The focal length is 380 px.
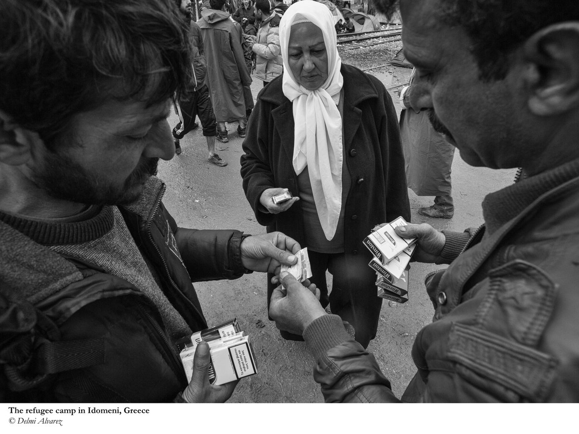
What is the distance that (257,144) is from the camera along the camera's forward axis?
2547mm

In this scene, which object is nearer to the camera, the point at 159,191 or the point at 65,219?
the point at 65,219

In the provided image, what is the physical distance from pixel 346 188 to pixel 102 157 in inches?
61.2

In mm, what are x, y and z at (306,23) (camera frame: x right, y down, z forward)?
(109, -1205, 2351)

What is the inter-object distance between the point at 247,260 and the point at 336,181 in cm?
79

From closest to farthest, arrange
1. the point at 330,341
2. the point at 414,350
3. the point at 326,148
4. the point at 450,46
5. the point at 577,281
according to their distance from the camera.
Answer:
the point at 577,281 → the point at 450,46 → the point at 414,350 → the point at 330,341 → the point at 326,148

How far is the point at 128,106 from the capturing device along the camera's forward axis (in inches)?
43.7

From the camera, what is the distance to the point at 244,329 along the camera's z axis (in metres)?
3.26

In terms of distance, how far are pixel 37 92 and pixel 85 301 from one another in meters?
0.57

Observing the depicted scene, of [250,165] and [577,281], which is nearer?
[577,281]

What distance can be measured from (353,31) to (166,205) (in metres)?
13.7

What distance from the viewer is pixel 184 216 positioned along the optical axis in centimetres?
476

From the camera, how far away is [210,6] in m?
5.99

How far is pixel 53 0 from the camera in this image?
902 mm

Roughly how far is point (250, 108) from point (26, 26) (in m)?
5.97

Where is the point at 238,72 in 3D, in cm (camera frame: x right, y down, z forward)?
(-84, -239, 622)

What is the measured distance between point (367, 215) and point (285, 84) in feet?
3.29

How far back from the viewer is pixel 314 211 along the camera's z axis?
2.57 meters

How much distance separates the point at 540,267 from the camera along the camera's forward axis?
0.79 m

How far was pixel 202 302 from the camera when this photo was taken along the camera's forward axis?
11.5 feet

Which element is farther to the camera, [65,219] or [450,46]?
[65,219]

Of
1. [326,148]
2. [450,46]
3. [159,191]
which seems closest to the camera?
[450,46]

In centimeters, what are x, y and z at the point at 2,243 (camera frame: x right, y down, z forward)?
(-78, 7, 104)
